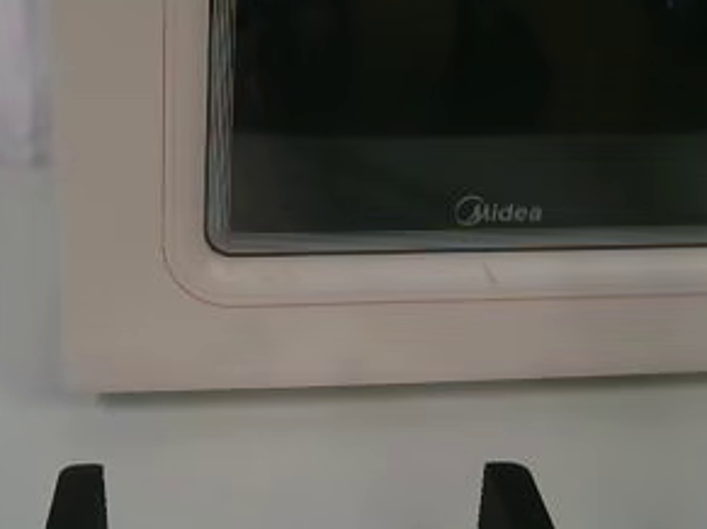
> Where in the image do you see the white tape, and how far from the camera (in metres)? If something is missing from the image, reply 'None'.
None
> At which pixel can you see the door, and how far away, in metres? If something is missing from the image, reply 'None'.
(x=523, y=105), 0.36 m
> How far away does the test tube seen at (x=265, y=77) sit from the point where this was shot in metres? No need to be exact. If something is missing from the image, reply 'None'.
None
